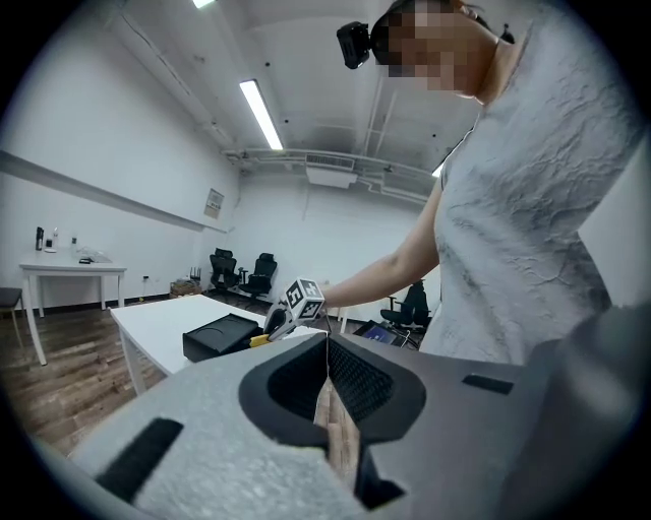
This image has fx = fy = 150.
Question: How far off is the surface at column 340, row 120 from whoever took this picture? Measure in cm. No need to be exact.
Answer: approximately 199 cm

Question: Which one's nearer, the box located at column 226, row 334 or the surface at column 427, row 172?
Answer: the box located at column 226, row 334

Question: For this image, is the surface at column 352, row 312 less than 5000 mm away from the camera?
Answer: yes

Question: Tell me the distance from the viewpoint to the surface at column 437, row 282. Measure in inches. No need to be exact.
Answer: approximately 117 in

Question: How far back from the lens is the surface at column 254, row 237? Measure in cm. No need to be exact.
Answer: approximately 336 cm

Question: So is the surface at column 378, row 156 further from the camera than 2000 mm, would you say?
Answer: yes

